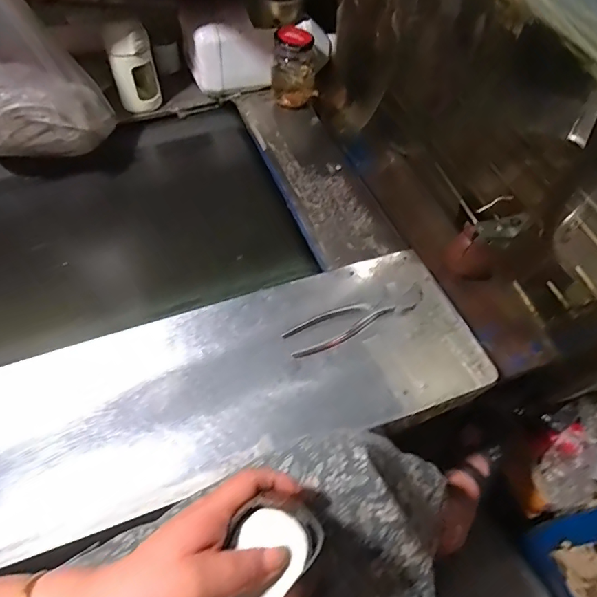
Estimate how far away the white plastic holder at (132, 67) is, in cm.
83.9
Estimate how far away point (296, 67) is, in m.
0.839
